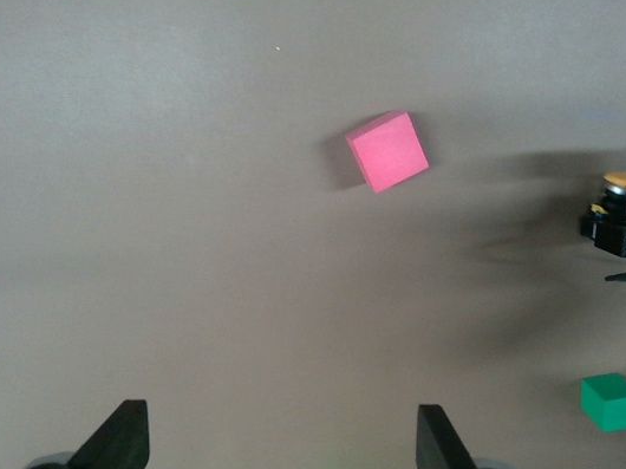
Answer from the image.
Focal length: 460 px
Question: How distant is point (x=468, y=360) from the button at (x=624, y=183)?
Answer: 10.9 in

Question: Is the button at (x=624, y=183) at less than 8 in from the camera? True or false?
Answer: false

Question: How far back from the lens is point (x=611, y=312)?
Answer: 22.9 in

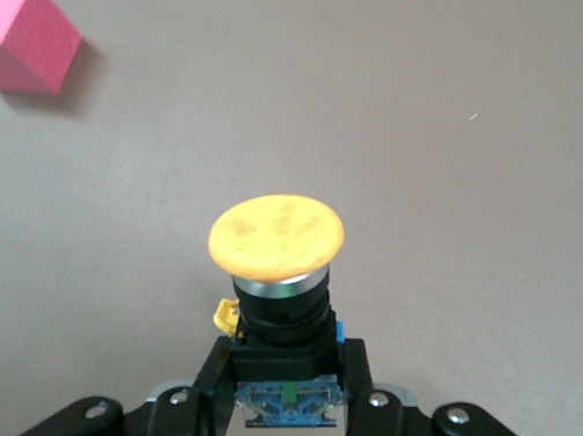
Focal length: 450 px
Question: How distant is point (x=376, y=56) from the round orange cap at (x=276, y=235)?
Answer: 9.8 in

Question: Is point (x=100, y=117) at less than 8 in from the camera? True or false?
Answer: false

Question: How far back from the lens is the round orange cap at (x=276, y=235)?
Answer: 4.8 in

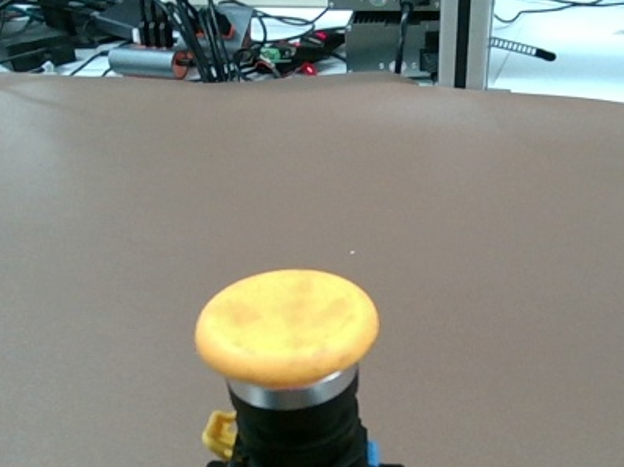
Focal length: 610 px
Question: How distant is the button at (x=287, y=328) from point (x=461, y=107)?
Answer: 18.2 in

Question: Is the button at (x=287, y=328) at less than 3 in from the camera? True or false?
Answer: false

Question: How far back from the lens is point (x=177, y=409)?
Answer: 9.6 in

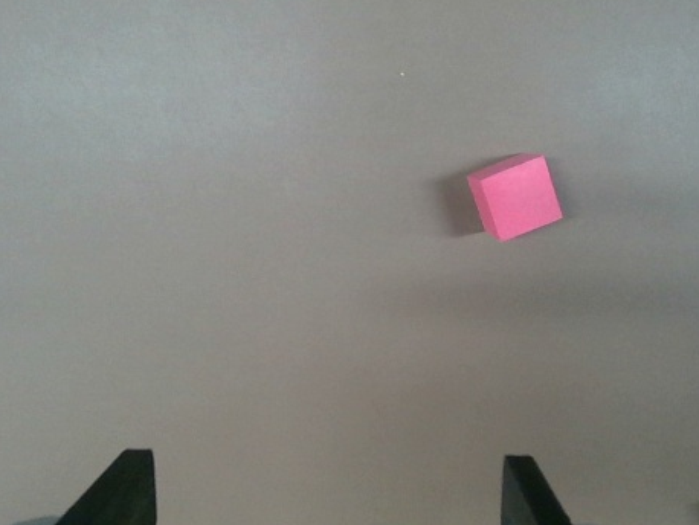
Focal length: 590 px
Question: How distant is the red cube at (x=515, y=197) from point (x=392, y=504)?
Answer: 14.2 in

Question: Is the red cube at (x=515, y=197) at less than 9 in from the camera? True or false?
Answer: false

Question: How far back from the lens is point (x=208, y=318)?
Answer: 23.6 in

